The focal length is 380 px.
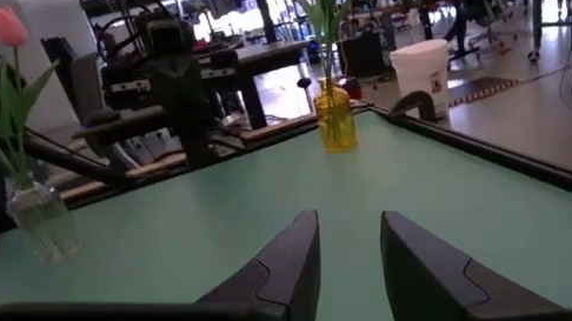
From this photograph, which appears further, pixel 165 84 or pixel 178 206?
pixel 178 206

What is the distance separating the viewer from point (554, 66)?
3.553m

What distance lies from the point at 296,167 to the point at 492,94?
3302mm

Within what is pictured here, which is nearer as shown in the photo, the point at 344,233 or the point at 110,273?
the point at 344,233

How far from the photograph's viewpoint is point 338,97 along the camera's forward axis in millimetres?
651

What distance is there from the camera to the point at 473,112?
304.1 cm

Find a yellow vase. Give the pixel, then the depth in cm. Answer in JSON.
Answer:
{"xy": [337, 118], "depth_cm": 65.6}

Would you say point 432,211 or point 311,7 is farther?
point 311,7

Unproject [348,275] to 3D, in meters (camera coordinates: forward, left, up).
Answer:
(0.361, -0.061, -0.111)

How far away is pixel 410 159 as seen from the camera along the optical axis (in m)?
0.563

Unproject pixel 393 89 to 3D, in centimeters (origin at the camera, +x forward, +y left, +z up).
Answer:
(397.0, -114.9, 75.1)

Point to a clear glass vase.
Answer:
(42, 220)

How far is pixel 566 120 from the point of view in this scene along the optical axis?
8.063 feet

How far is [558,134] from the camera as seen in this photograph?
91.21 inches

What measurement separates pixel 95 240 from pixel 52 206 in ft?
0.250

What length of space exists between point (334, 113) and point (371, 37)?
4.550 m

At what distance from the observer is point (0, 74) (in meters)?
0.491

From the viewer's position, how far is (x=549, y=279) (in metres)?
0.289

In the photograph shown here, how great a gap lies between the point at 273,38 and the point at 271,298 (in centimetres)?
171.9
